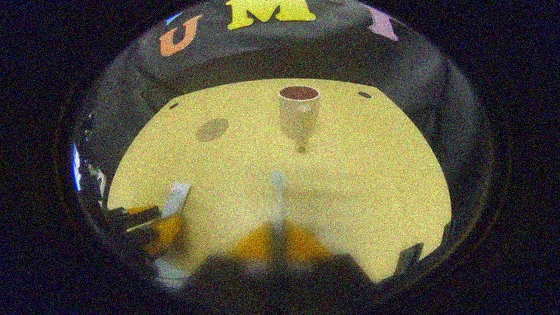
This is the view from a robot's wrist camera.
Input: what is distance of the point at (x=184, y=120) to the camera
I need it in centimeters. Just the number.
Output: 38.6
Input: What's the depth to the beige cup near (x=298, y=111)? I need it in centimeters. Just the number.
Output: 19.0
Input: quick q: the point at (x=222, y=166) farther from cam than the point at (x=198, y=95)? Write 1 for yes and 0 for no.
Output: 0
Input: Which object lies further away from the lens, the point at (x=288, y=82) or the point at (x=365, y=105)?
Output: point at (x=288, y=82)
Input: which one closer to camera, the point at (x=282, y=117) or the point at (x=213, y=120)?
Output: point at (x=282, y=117)
